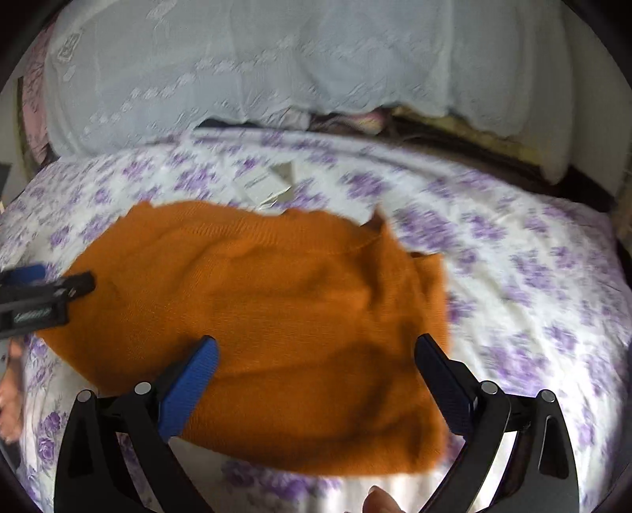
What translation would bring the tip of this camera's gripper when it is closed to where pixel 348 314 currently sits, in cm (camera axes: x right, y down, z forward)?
(1.7, -0.8, 1.7)

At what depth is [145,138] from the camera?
0.496 m

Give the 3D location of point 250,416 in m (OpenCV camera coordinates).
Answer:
(-0.032, 0.070, 0.096)

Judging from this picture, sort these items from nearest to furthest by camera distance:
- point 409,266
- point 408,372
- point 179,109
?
point 408,372, point 409,266, point 179,109

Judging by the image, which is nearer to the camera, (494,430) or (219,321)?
(494,430)

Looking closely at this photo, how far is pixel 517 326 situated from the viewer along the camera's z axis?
0.150 meters

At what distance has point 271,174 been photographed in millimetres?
299

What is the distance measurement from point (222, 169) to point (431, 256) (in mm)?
301

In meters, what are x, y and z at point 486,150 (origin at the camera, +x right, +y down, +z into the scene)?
(0.399, -0.277, 0.422)

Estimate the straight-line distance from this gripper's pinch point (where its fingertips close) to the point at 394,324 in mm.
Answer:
48

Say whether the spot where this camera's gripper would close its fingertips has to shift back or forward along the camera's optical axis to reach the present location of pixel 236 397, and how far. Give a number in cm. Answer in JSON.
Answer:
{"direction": "back", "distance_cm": 2.8}

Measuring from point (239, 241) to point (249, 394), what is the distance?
0.393ft

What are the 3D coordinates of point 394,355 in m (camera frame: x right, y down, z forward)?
(0.043, 0.049, 0.125)

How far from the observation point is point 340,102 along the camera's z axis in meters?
0.417

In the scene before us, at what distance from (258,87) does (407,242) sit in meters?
0.488

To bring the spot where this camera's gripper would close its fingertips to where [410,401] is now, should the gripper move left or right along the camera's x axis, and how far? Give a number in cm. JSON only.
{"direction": "right", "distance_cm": 4.7}

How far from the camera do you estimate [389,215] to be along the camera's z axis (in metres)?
0.258

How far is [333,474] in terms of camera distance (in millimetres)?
80

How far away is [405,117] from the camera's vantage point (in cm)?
42.9

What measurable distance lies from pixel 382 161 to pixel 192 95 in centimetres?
52.0

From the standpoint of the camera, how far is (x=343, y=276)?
0.555 feet

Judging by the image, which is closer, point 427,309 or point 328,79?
point 427,309

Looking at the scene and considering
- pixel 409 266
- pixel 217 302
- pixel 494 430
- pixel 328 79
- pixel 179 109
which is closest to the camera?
pixel 494 430

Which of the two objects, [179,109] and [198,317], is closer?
[198,317]

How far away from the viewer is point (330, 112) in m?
0.440

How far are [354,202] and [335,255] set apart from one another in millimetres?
112

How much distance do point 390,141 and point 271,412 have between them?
21.26 inches
